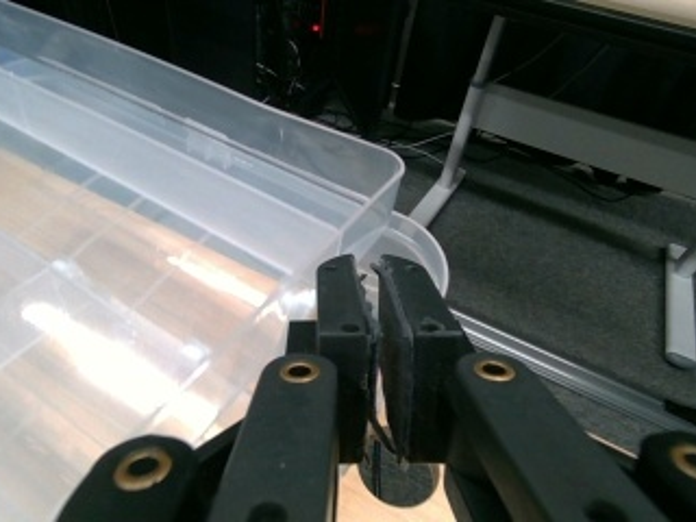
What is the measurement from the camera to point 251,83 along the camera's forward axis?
4.702 ft

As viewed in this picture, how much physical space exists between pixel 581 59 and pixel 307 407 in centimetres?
165.3

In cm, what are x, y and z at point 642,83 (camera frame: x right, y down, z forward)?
(88.3, -53.3, 144.9)

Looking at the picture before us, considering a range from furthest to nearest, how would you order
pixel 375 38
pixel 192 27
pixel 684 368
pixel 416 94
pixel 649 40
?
pixel 416 94 > pixel 375 38 > pixel 192 27 > pixel 684 368 > pixel 649 40

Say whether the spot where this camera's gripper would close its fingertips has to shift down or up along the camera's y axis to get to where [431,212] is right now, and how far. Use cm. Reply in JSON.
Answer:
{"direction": "up", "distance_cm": 16.0}

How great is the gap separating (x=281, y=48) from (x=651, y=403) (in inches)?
57.59

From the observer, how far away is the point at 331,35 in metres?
1.738

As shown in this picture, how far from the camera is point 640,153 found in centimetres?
130.0

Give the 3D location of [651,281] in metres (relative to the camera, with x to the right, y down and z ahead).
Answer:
(0.888, 0.061, 1.418)

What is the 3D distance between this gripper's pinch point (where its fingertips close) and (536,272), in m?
1.382

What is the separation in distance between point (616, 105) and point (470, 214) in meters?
0.551

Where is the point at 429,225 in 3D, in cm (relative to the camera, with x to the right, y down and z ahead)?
(25.1, -11.1, 148.1)

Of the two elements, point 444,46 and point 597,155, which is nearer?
point 597,155

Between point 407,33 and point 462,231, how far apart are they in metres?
0.741

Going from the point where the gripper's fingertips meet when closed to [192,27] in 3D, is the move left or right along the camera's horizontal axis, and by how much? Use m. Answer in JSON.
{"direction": "left", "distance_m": 0.450}

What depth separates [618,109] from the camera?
149.8 centimetres

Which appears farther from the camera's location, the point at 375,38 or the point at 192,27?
the point at 375,38

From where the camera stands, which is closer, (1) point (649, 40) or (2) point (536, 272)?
(1) point (649, 40)

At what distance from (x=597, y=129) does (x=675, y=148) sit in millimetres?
193

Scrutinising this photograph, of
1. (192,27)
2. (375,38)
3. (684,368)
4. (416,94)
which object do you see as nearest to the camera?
(684,368)

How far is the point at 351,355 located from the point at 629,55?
5.478 ft

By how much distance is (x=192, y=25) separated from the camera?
4.340ft

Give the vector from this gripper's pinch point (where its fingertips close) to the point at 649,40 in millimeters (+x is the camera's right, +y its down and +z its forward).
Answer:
(451, -341, 618)

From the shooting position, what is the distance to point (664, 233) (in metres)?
1.588

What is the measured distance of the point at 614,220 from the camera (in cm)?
161.0

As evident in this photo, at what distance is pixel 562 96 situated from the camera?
151.1 cm

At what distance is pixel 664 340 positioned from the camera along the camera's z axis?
125.3 centimetres
